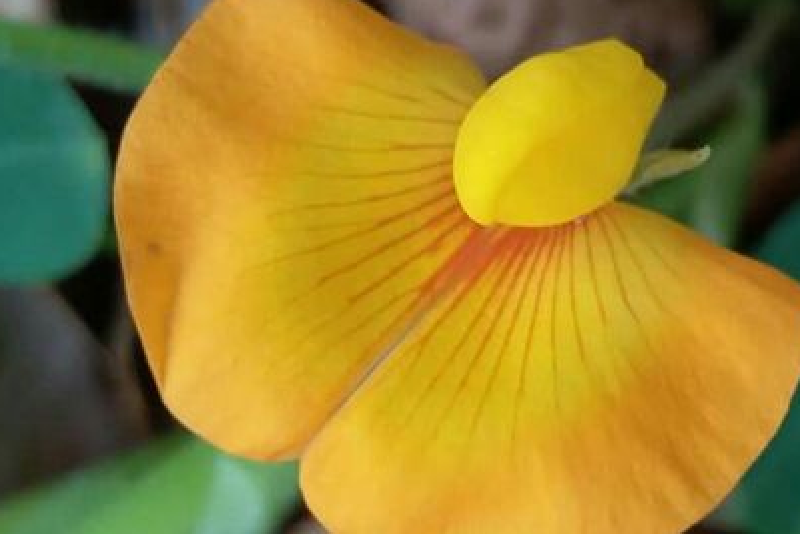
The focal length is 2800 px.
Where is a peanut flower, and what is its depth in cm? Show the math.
Position in the image: (442, 290)
Edge pixels: (141, 103), (736, 476)
Span in the image = sqrt((736 - 141)^2 + (476 - 103)^2) = 702 px
Actual span ≈ 1.6 cm
Distance from the camera = focal length * actual span / span in the image = 2800 * 1.6 / 702 = 6.4 cm
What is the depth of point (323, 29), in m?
0.065
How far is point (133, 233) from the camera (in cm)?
6.3
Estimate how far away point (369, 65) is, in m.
0.065
